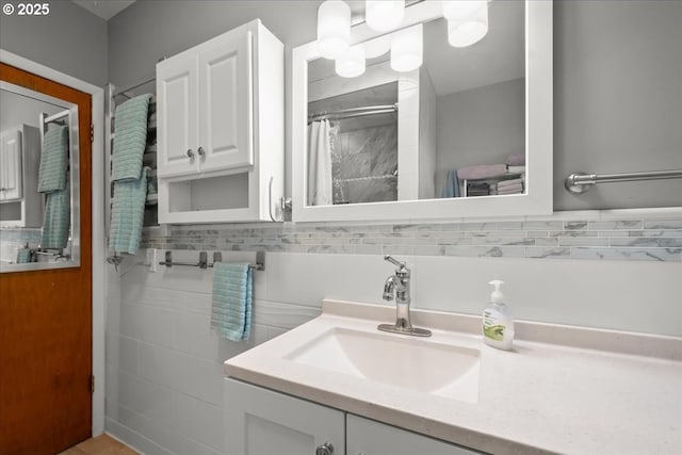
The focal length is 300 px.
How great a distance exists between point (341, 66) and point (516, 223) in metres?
0.81

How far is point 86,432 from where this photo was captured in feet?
5.79

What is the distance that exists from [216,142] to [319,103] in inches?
17.3

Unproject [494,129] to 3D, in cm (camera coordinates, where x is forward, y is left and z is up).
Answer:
(88, -45, 29)

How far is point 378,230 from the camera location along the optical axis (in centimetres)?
104

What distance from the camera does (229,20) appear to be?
1.40 meters

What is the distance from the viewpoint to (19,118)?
1.54 metres

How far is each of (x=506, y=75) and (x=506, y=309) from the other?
0.65 m

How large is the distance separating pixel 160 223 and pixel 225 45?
0.84 meters

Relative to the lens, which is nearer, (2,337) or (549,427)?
(549,427)

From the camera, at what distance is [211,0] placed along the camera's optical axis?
145 cm

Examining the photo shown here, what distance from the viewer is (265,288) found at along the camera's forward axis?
1.26m

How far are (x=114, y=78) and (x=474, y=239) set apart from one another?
226cm

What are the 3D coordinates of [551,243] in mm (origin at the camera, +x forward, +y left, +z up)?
(812, -570, -43)

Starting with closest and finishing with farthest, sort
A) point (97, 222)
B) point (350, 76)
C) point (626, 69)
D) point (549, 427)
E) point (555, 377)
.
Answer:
point (549, 427)
point (555, 377)
point (626, 69)
point (350, 76)
point (97, 222)

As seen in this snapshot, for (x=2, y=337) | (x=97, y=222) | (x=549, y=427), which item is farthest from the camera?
(x=97, y=222)

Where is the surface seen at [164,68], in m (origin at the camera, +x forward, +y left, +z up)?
(1.37, 0.80, 0.72)

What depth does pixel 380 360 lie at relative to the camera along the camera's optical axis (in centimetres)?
88

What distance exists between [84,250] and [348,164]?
1721mm

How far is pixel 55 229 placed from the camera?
166 cm

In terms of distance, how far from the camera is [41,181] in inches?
63.2

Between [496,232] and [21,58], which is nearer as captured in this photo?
[496,232]

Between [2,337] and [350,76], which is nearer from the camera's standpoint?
[350,76]
